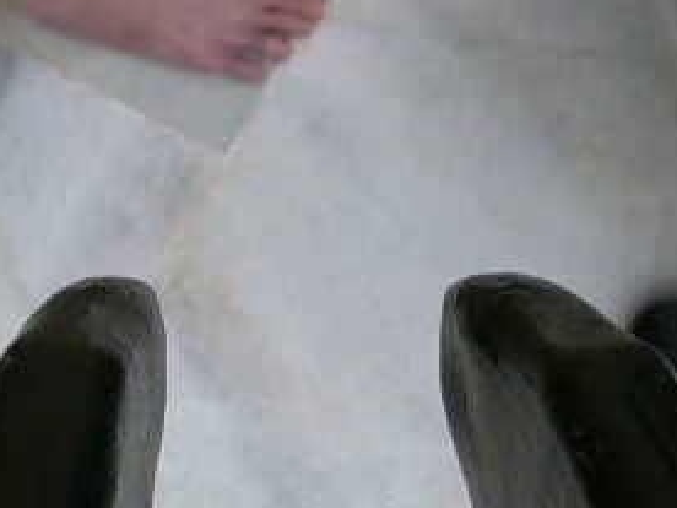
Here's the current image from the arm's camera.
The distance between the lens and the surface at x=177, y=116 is 28.0 inches.
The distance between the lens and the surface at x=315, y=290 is 26.8 inches.
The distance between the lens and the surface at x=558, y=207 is 26.1 inches.
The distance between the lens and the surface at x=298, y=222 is 27.1 inches.
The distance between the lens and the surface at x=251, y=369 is 26.8 inches.
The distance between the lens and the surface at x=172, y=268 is 27.5 inches.
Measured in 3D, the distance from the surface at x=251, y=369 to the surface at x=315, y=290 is 2.7 inches.
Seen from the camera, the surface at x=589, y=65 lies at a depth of 26.5 inches.
